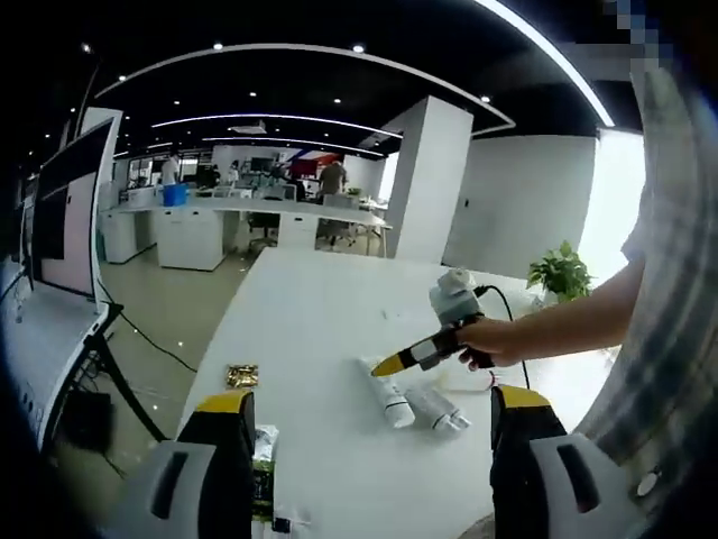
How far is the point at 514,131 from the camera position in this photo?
2.335 metres

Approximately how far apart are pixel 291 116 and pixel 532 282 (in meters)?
4.900

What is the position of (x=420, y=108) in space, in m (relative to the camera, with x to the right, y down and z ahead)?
(0.630, -2.178, 2.303)

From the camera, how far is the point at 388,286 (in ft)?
2.932

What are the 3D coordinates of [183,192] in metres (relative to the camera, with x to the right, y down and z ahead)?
(-2.089, -1.028, 1.905)

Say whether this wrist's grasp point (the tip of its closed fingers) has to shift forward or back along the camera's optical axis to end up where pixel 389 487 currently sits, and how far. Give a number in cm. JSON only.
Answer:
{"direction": "forward", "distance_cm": 10.8}

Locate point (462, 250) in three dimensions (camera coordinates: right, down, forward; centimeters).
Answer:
(143.1, -50.7, 341.5)

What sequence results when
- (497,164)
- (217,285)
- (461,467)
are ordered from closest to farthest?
(461,467) → (217,285) → (497,164)

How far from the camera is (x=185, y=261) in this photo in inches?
79.41

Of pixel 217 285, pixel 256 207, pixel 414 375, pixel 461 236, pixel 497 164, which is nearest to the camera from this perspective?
pixel 414 375

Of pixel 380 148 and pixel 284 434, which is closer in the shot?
pixel 284 434

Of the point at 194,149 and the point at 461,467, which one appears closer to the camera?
the point at 461,467

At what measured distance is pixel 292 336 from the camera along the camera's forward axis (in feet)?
1.679

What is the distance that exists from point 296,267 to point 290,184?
129.11 inches

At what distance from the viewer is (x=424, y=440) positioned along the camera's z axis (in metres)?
0.316

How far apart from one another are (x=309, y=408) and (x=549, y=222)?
113.21 inches

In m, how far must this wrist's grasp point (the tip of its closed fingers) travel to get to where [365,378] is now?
0.338

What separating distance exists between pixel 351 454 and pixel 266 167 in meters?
5.788

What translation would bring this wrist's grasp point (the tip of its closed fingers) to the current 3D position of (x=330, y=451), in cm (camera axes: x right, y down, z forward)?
(-5.3, 19.0, 15.1)

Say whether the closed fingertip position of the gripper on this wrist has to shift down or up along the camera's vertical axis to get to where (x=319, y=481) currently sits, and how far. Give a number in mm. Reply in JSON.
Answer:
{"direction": "down", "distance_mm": 209}

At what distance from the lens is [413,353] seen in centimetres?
33.2

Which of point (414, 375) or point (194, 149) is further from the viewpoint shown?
point (194, 149)

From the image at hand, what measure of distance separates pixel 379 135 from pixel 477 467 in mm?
5813

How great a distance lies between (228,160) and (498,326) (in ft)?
21.073

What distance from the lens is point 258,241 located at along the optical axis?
304.3 cm

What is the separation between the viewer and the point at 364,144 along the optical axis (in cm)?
503.6

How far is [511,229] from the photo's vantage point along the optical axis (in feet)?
8.461
